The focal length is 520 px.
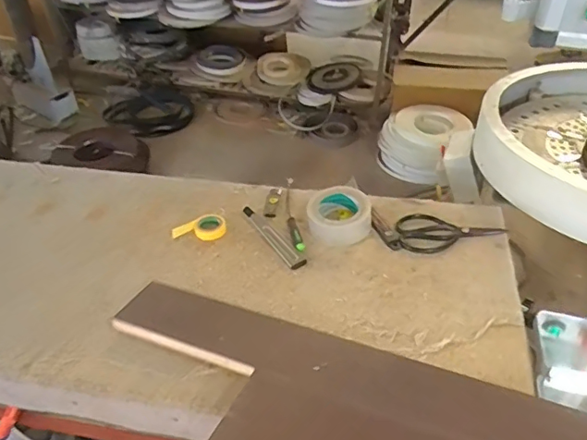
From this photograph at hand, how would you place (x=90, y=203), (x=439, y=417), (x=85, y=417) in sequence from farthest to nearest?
(x=90, y=203) > (x=85, y=417) > (x=439, y=417)

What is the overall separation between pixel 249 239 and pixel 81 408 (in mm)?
378

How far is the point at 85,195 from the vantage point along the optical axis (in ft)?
3.545

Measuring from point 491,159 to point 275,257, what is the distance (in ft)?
1.772

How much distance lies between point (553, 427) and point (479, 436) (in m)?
0.087

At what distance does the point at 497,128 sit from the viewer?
3.494 ft

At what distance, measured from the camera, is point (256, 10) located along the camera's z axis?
2.699 metres

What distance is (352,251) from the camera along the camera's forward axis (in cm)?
90.1

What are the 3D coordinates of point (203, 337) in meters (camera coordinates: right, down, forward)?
(-0.120, 0.158, 0.697)

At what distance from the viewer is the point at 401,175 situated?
2.650m

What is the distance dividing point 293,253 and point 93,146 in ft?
6.083

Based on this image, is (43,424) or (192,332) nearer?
(192,332)

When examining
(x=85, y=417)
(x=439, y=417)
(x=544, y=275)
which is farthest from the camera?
(x=544, y=275)

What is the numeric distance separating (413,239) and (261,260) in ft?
0.902

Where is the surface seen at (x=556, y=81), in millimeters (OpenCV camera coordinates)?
(691, -364, 1366)

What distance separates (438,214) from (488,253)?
12.1 cm

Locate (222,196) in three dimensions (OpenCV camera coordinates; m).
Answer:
(-0.139, -0.046, 1.012)

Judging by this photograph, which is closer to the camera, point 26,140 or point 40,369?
point 40,369

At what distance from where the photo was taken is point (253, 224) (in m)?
0.965

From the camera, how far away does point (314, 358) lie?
2.135 ft

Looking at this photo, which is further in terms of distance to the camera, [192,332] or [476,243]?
[476,243]

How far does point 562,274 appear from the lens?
215.1 cm

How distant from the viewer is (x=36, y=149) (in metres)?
2.582
